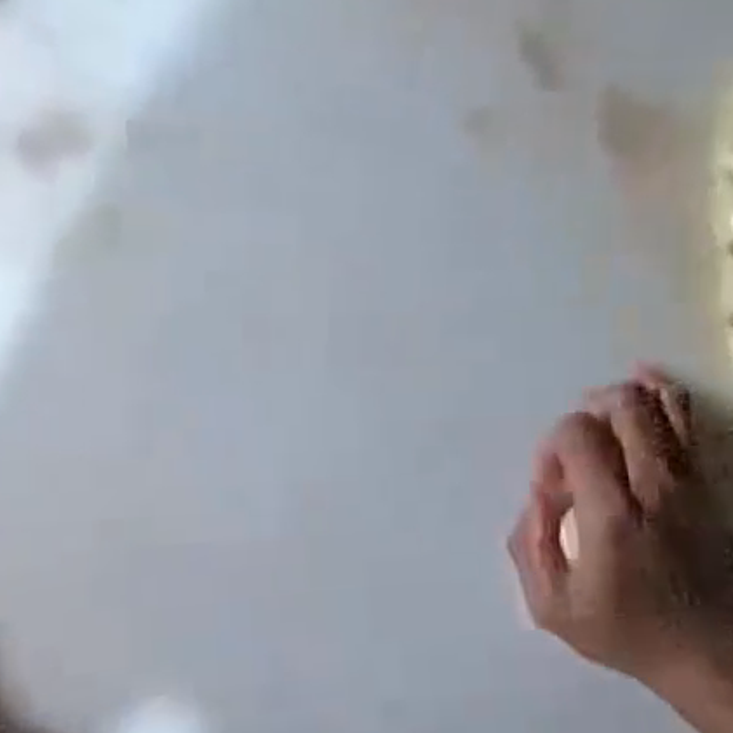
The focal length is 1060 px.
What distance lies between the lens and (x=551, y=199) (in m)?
0.544

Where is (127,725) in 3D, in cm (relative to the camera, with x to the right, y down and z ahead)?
(-10.9, 16.9, 51.7)

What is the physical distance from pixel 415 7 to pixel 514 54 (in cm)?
5.6

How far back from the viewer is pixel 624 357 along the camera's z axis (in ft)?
1.718

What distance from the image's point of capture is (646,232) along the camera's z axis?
528 mm

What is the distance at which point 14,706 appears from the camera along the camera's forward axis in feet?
1.676

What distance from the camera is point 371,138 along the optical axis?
551mm

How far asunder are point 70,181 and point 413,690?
1.010ft

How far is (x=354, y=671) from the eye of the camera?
0.560 m

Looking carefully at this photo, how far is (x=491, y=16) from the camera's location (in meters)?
0.543

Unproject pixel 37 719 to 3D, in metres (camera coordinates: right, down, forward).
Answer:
(-0.148, 0.163, 0.512)

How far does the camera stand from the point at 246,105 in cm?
54.5

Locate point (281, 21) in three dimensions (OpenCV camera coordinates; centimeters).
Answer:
(-4.0, -17.2, 54.2)

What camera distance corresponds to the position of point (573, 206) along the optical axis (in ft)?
1.773

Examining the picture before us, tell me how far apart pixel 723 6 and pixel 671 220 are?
0.111 meters
